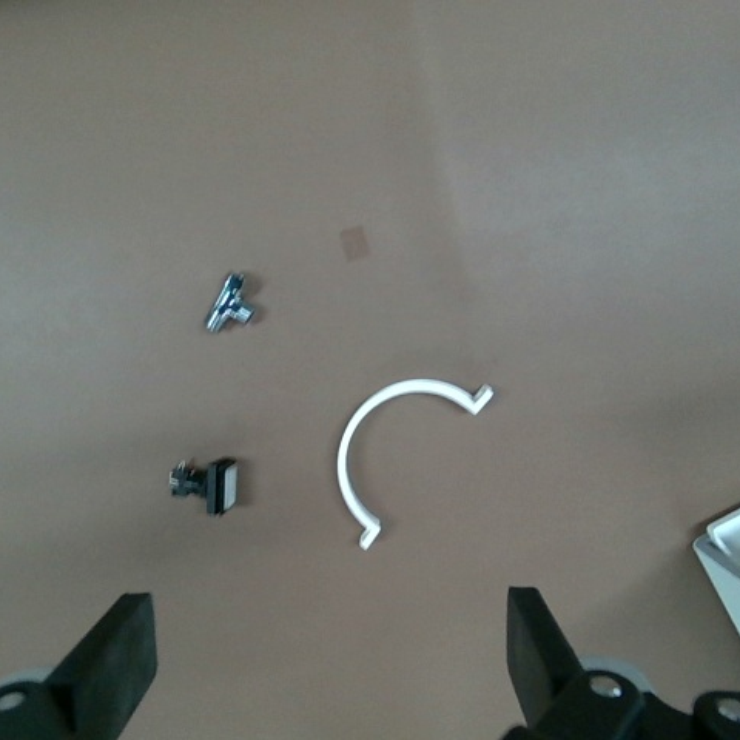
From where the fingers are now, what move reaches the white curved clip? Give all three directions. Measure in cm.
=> right: 8.6, then up: 1.1, then forward: 41.7
